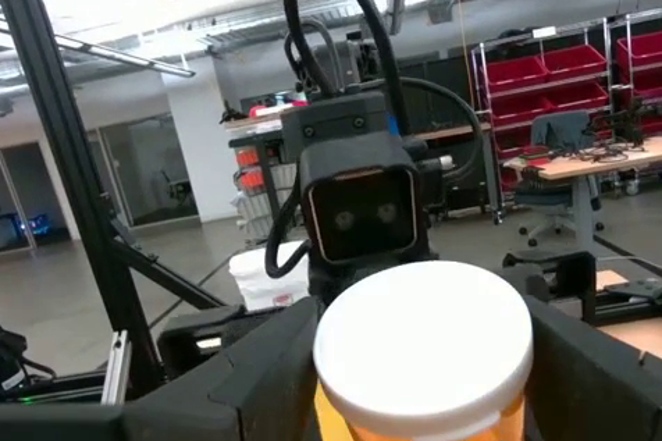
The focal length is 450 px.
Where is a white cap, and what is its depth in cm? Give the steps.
Location: (424, 337)
Opposite edges: (313, 353), (531, 353)
Size in the image = 531 - 313 = 218 px
Physical size ≈ 4.2 cm
Depth = focal length * physical size / size in the image = 450 * 4.2 / 218 = 8.7 cm
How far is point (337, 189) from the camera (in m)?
0.185
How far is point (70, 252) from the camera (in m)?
5.215
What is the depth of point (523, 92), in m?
3.828
